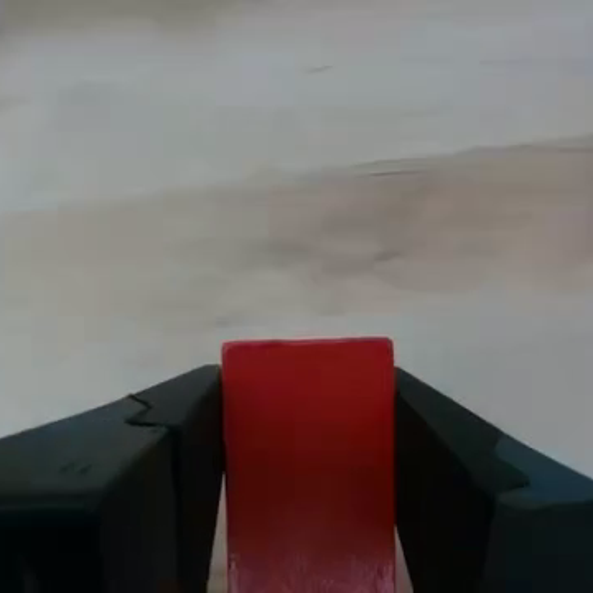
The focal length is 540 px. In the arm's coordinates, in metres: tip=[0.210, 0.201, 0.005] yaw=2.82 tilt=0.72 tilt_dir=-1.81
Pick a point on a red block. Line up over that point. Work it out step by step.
Red block: pixel (307, 453)
Where the gripper would land: (296, 395)
Gap right in the picture: about 0.001 m
Gap up in the picture: about -0.013 m
Picture right, in the arm's axes = (cos(yaw), sin(yaw)) = (cos(2.82), sin(2.82)) = (-0.949, 0.316)
Picture up, in the arm's axes = (-sin(yaw), cos(yaw)) = (-0.316, -0.949)
Move = gap right * picture right + gap up * picture up = 0.001 * (-0.949, 0.316) + (-0.013) * (-0.316, -0.949) = (0.003, 0.013) m
Goal = tip + move = (0.210, 0.201) + (0.003, 0.013) = (0.213, 0.214) m
Length of the move = sqrt(0.003^2 + 0.013^2) = 0.013 m
Lined up to begin with (within 0.02 m)? 0.013 < 0.02, so yes
